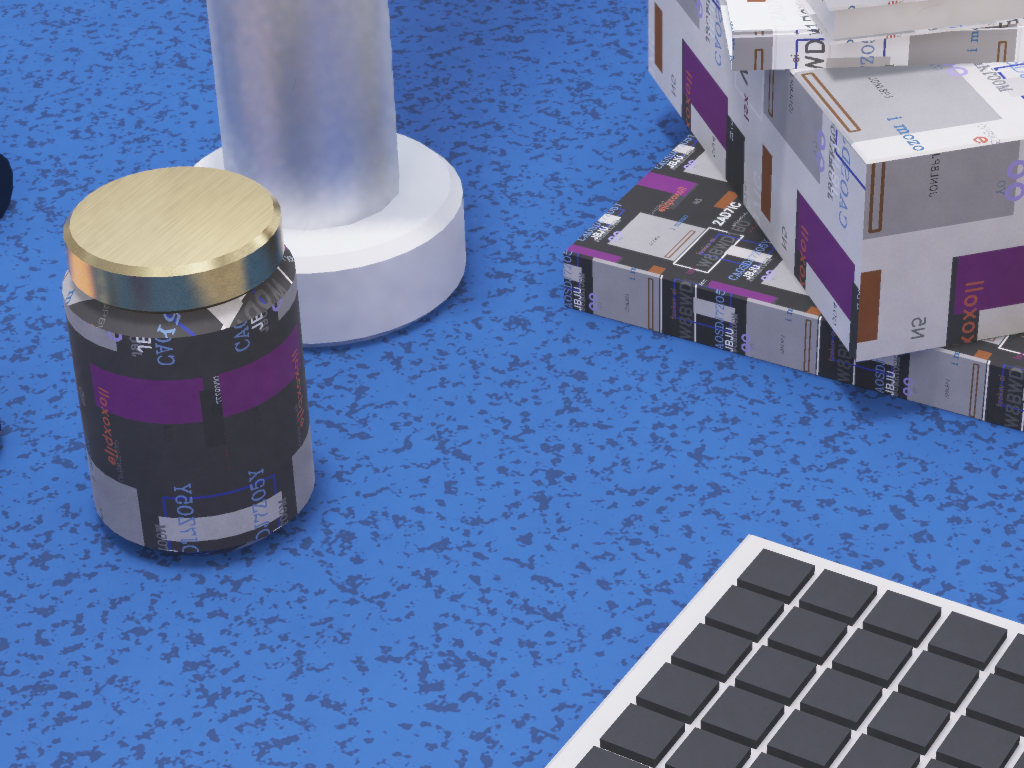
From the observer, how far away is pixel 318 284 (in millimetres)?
808

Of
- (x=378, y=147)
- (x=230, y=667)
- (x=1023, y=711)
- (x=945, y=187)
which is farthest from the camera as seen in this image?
(x=378, y=147)

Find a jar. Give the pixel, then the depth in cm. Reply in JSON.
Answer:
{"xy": [188, 359], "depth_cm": 68.7}

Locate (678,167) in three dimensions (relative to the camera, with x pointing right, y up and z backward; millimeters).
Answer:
(59, 76, -874)

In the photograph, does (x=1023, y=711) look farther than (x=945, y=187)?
No

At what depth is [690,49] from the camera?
34.62 inches

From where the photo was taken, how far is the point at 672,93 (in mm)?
911

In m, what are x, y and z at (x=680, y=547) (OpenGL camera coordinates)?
(0.049, -0.048, -0.728)

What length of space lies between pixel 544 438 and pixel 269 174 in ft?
0.421

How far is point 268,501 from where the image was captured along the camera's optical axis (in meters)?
0.724

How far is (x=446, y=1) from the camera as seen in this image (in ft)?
3.444

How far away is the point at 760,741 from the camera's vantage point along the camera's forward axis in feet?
2.081

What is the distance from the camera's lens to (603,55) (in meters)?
1.002

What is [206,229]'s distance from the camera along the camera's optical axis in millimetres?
692

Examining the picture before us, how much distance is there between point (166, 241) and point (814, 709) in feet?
0.715

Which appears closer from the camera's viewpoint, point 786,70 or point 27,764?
point 27,764

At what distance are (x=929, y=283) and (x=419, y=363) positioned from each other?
17.0 centimetres

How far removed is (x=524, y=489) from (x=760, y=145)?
5.95 inches
